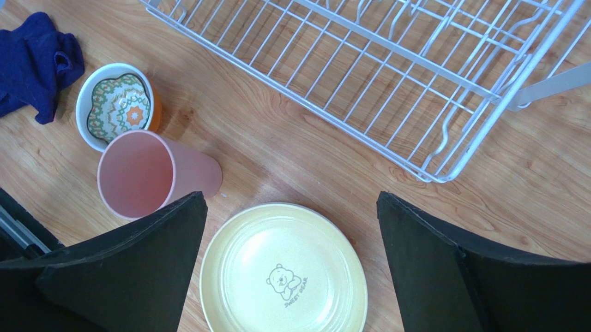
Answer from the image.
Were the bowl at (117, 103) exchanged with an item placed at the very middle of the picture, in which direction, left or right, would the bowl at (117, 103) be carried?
Right

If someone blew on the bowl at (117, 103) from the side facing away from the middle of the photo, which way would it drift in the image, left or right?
Right

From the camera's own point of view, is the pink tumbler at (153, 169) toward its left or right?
Left

